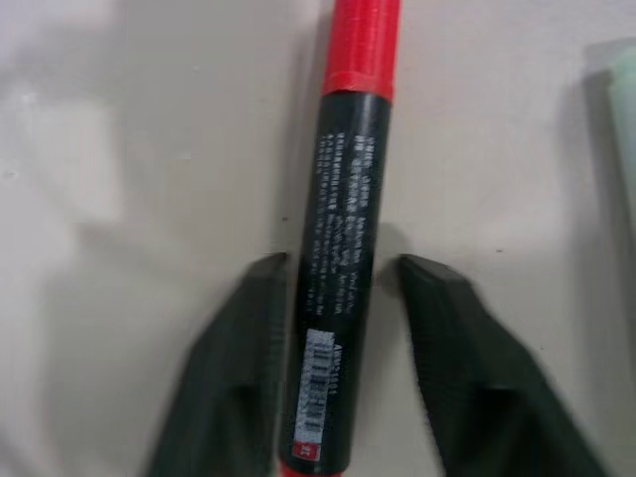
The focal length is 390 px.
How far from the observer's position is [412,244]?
0.328 ft

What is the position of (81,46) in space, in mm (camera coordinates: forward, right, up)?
(107, -65, 53)

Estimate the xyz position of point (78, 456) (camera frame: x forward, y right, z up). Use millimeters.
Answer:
(105, -64, -58)

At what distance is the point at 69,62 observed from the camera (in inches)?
4.24

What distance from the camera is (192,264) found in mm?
103

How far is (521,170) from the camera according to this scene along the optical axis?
0.324 ft

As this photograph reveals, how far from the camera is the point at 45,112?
0.354 feet

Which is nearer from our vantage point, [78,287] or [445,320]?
[445,320]

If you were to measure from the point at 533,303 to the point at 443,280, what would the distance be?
0.092 ft

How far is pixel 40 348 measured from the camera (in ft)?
0.354

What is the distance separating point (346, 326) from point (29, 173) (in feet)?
0.315

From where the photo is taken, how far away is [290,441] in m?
0.092

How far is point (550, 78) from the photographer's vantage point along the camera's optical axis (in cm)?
9.8

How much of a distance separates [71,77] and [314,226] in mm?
82

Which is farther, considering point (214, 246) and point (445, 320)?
point (214, 246)

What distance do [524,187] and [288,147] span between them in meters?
0.061

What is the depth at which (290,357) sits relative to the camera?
0.096 meters

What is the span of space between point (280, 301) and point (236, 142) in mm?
44

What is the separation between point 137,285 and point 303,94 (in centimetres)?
6.7

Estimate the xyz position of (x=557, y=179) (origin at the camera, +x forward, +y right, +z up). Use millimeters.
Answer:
(98, 60, 15)
